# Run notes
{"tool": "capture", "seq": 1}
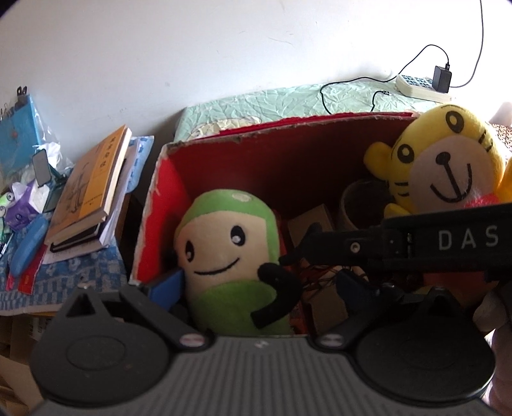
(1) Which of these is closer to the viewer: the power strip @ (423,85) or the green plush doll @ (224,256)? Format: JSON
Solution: {"estimate": "green plush doll"}
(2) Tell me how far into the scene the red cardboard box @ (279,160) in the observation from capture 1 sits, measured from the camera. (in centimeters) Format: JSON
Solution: {"estimate_cm": 20.6}
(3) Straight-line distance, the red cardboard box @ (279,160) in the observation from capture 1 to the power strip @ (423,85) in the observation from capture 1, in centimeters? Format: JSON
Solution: {"estimate_cm": 54.9}
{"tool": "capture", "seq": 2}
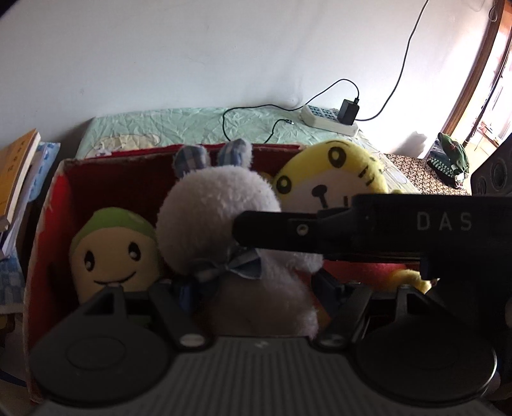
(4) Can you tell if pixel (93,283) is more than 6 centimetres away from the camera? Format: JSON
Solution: {"estimate": true}
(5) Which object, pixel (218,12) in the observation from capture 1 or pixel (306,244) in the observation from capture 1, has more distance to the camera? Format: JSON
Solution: {"estimate": "pixel (218,12) in the observation from capture 1"}
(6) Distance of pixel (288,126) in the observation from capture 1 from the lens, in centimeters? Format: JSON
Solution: {"estimate_cm": 18.4}
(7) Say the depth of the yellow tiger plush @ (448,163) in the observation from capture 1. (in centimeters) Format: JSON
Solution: {"estimate_cm": 13.3}
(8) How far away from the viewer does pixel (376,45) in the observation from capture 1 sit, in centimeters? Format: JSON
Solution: {"estimate_cm": 45.9}
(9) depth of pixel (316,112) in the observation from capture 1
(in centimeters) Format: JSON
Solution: {"estimate_cm": 43.8}
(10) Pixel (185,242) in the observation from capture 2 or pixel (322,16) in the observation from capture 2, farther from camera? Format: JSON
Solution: {"estimate": "pixel (322,16) in the observation from capture 2"}
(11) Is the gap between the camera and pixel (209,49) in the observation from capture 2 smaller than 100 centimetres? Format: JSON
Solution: {"estimate": true}
